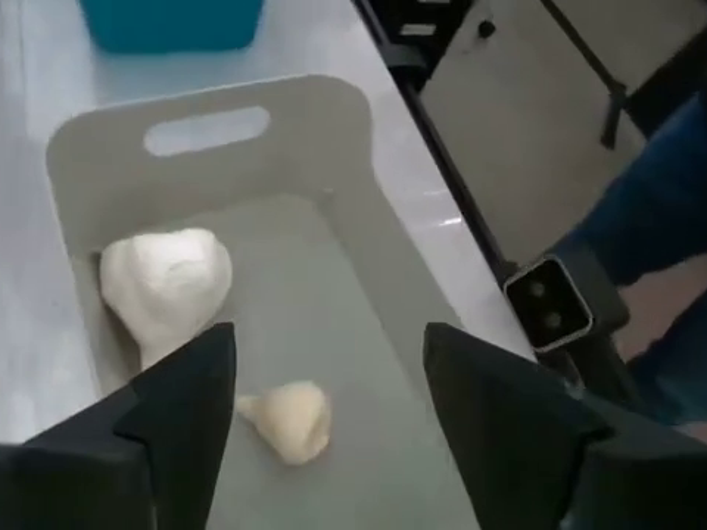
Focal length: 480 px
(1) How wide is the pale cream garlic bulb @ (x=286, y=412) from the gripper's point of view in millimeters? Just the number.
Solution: 34
